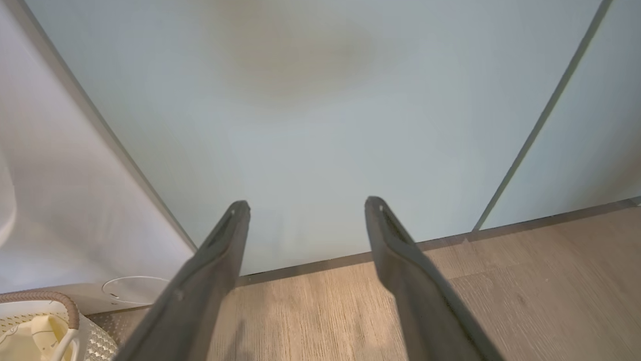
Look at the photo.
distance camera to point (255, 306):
19.2 in
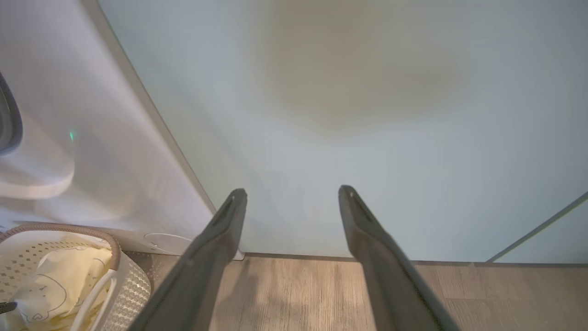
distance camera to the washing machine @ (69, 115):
7.2 in
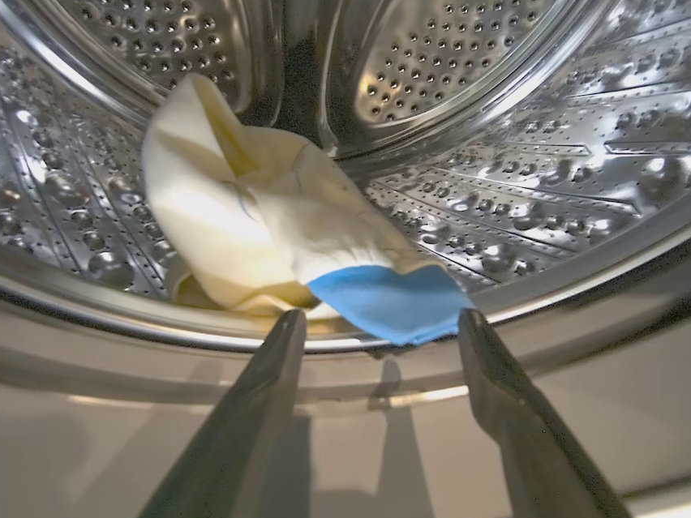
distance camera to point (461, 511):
4.8 in
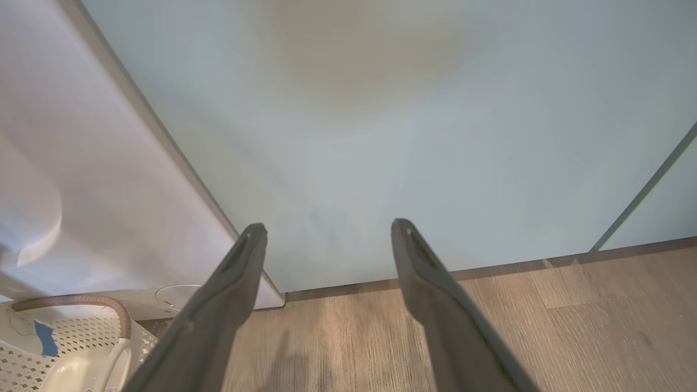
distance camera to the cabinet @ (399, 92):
7.6 in
